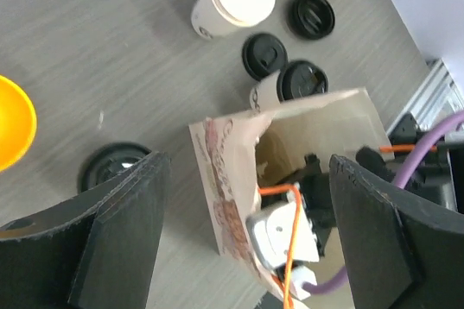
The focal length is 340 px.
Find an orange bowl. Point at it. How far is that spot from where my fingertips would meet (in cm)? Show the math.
Where the fingertips would meet: at (248, 157), depth: about 14.9 cm
Orange bowl: at (7, 110), depth: about 38.1 cm
Ahead = object depth - fingertip depth = 38.1 - 14.9 = 23.2 cm
Right of the fingertips: about -27.9 cm
Down from the fingertips: about -2.5 cm
Distance = sqrt(ahead^2 + right^2 + down^2) = sqrt(23.2^2 + (-27.9)^2 + (-2.5)^2) = 36.4 cm
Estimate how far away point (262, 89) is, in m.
0.527
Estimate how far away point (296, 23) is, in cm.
61.2
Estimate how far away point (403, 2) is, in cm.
84.0
